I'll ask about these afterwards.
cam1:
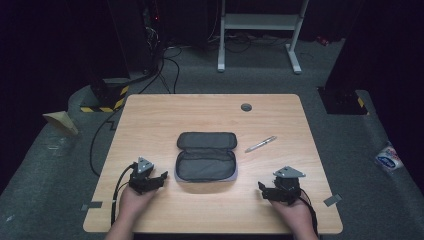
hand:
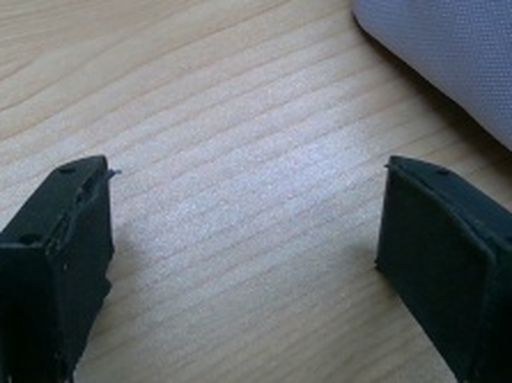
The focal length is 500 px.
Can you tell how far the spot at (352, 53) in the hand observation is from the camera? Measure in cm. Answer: 14.1cm
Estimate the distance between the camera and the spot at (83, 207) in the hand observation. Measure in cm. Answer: 7.6cm
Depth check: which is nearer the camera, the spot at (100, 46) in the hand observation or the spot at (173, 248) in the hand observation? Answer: The spot at (173, 248) in the hand observation
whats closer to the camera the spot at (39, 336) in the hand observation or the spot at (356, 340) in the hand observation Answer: The spot at (39, 336) in the hand observation
